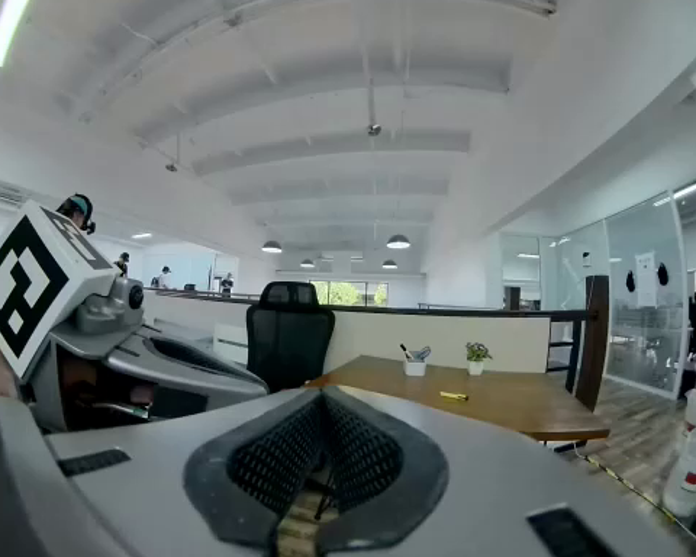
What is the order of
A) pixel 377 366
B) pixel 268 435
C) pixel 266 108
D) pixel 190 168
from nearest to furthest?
pixel 268 435, pixel 377 366, pixel 266 108, pixel 190 168

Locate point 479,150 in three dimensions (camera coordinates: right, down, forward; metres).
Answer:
(2.100, -1.993, 2.921)

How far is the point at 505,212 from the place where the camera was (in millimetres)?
2478

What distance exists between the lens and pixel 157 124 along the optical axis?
2.228m

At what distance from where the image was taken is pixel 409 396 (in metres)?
0.714

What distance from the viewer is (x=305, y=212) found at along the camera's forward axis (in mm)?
5410

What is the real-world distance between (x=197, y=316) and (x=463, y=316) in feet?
5.966

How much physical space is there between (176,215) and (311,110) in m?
3.644

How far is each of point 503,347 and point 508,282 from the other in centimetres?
324.6

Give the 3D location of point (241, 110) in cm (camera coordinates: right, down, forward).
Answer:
(-143.8, -235.6, 238.4)

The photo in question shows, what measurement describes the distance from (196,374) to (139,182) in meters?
5.453

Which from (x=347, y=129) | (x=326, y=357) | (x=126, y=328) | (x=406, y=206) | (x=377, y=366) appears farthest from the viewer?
(x=406, y=206)

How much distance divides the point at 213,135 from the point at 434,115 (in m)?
3.533

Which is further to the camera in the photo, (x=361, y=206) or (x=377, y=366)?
(x=361, y=206)

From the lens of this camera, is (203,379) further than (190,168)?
No

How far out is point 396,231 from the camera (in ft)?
19.373

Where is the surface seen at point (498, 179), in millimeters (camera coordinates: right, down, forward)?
(2051, -1323, 2541)

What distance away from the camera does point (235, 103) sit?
89.31 inches

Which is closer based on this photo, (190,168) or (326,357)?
(326,357)

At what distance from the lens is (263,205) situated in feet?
16.374

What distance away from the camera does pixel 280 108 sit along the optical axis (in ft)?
8.409

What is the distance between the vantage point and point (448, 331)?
1232 mm

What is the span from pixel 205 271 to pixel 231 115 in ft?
12.285
